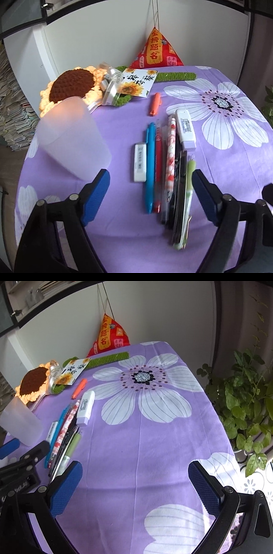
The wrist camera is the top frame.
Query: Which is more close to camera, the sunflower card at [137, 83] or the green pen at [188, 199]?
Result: green pen
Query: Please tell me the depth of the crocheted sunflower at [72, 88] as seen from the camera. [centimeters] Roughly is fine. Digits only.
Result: 23
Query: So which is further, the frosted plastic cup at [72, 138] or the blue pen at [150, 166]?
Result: blue pen
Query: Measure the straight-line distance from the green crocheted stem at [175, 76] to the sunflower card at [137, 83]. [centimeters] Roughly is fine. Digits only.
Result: 11
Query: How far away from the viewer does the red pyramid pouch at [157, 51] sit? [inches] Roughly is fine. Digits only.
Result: 15
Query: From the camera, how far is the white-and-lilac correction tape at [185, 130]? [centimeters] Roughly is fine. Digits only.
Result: 19
